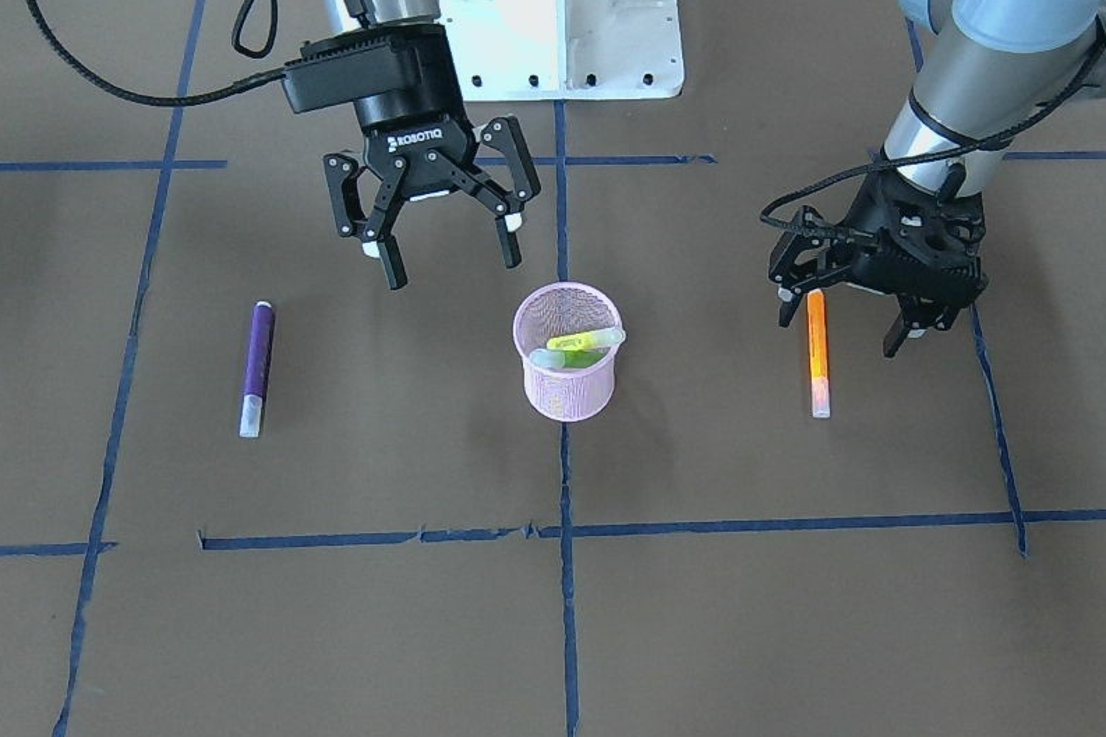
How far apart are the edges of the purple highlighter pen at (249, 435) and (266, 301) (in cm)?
13.2
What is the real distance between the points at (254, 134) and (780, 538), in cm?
67.0
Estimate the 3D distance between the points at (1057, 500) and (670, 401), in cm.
36.1
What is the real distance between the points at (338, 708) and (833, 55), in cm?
83.8
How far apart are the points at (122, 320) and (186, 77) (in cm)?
29.3
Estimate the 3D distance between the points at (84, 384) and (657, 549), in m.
0.54
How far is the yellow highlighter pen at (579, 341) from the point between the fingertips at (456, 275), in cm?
15.0
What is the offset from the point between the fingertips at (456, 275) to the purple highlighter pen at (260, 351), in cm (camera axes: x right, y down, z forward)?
-20.9, 4.5, 16.1
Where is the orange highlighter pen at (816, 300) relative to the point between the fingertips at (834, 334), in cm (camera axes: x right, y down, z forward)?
1.0, -4.4, 13.2
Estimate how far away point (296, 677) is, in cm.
77.7
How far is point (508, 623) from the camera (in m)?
0.80
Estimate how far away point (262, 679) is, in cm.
77.9
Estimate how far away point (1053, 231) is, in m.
0.98
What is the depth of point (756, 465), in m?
0.87
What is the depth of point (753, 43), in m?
1.07
